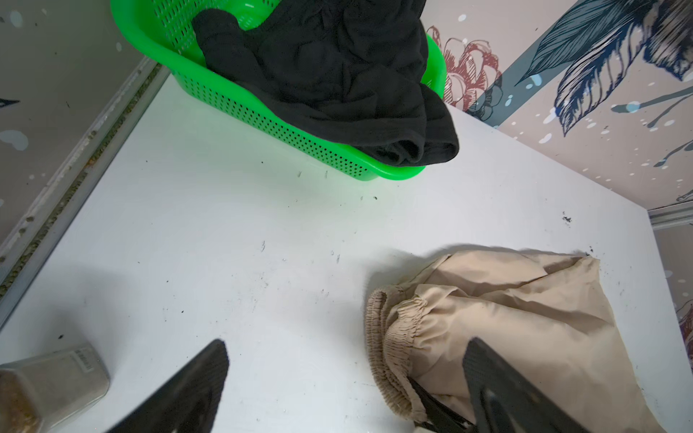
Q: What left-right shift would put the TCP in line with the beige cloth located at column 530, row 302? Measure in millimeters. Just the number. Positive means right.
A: 309
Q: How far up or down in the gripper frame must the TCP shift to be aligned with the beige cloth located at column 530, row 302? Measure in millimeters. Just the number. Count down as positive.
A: 218
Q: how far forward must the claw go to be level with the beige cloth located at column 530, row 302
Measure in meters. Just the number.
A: 0.229
